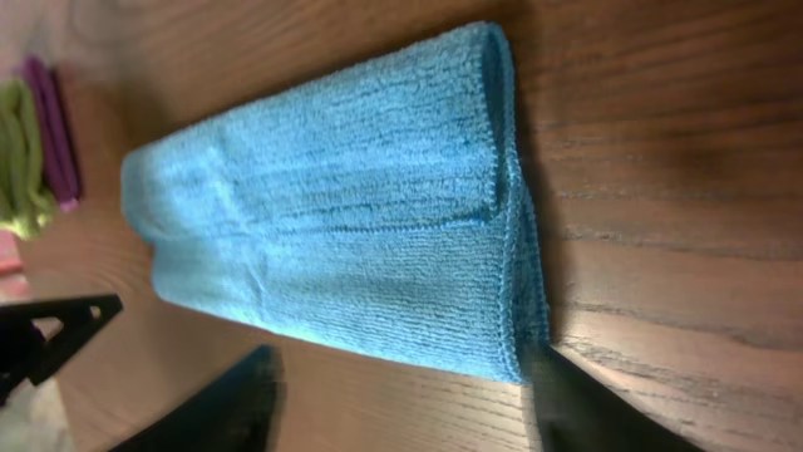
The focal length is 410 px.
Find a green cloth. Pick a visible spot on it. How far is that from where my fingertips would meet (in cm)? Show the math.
Where the fingertips would meet: at (396, 373), depth ≈ 9.5 cm
Green cloth: at (26, 196), depth ≈ 39.6 cm
Ahead = object depth - fingertip depth = 39.6 - 9.5 = 30.1 cm
Right of the fingertips ≈ -36.4 cm
Down from the fingertips ≈ -6.2 cm
Total distance = sqrt(ahead^2 + right^2 + down^2) = sqrt(30.1^2 + (-36.4)^2 + (-6.2)^2) = 47.6 cm
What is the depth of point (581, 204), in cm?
13.5
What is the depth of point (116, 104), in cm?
33.7
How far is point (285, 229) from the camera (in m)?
0.207
